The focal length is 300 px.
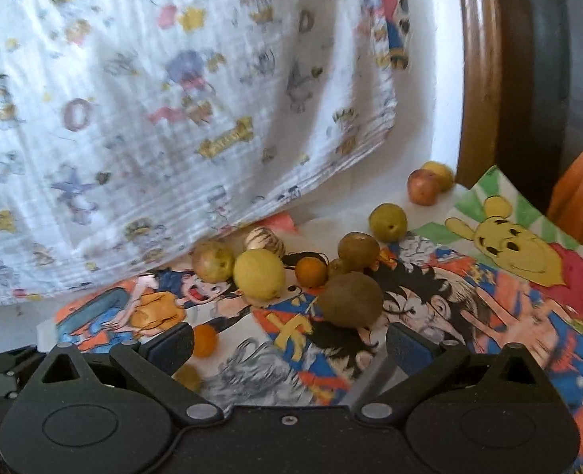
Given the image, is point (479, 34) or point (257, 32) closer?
point (257, 32)

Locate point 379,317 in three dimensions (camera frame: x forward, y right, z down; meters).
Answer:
(0.295, 0.093, 0.084)

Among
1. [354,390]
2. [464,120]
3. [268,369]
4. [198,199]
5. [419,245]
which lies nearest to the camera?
[354,390]

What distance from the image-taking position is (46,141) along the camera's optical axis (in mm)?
218

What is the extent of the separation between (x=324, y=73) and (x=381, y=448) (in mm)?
406

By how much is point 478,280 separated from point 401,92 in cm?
33.8

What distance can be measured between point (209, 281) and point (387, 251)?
23.4cm

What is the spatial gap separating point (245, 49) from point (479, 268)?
1.217 feet

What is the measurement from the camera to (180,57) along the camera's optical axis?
0.251 meters

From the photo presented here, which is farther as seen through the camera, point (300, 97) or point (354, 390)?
point (300, 97)

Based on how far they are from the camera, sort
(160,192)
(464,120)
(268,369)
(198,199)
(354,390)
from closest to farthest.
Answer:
(354,390)
(268,369)
(160,192)
(198,199)
(464,120)

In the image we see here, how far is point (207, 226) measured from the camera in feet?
1.188

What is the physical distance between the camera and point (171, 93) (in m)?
0.265

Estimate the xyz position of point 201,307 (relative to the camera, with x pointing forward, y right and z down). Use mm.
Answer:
(329, -105, 80)

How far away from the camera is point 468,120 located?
1.475 ft

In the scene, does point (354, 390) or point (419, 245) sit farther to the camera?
point (419, 245)

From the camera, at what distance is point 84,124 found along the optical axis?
232mm

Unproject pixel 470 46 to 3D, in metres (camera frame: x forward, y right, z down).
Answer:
(0.370, 0.309, -0.337)

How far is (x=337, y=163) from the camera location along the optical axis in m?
0.419

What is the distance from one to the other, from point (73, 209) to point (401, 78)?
52.0 cm

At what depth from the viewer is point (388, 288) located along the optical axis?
33.0 centimetres

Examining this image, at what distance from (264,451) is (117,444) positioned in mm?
28

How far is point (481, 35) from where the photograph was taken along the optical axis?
13.33 inches
